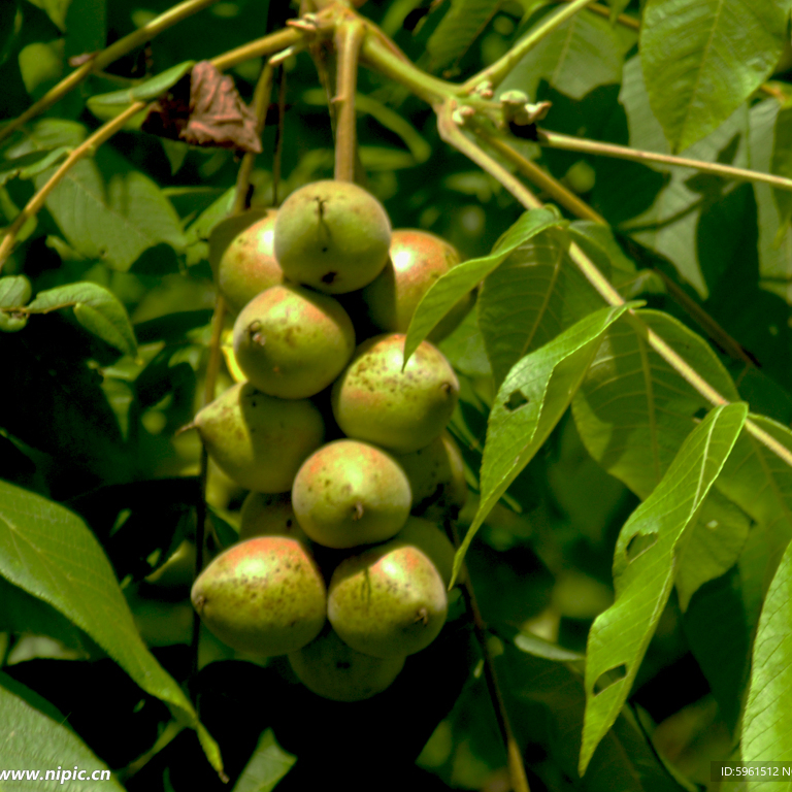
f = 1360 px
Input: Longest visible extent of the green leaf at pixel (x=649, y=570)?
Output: Taking its longest dimension, the green leaf at pixel (x=649, y=570) measures about 113 millimeters.
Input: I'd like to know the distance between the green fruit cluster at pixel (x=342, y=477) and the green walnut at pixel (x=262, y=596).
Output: The green fruit cluster at pixel (x=342, y=477) and the green walnut at pixel (x=262, y=596) are 47 millimeters apart.
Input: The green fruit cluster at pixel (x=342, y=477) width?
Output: The physical width of the green fruit cluster at pixel (x=342, y=477) comes out to 84 millimeters.
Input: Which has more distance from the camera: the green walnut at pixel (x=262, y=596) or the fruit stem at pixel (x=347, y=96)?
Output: From the camera's viewpoint, the farther of the fruit stem at pixel (x=347, y=96) and the green walnut at pixel (x=262, y=596) is the fruit stem.
